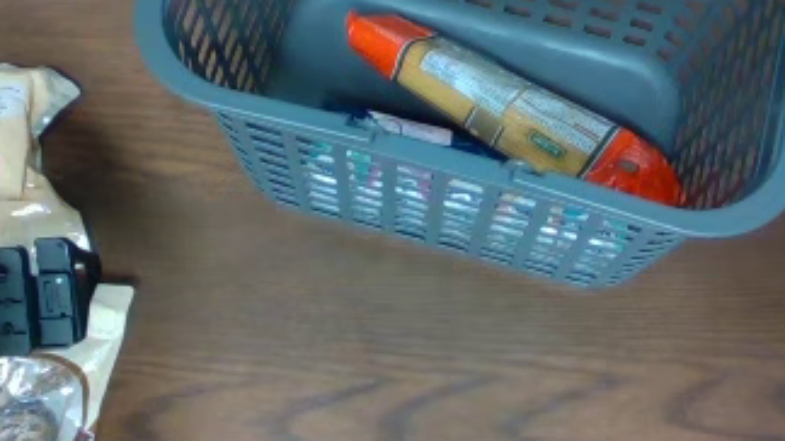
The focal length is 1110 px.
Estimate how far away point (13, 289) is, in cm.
64.1
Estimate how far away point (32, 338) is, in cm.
64.9
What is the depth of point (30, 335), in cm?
64.5
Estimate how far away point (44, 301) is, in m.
0.662
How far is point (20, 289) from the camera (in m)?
0.640
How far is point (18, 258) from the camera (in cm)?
63.7
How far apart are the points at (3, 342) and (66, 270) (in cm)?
5.6
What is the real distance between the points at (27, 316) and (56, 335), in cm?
2.8
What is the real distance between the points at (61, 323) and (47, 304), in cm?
1.4
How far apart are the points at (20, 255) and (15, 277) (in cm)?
1.3
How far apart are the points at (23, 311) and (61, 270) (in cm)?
3.6
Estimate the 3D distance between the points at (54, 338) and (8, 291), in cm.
4.3
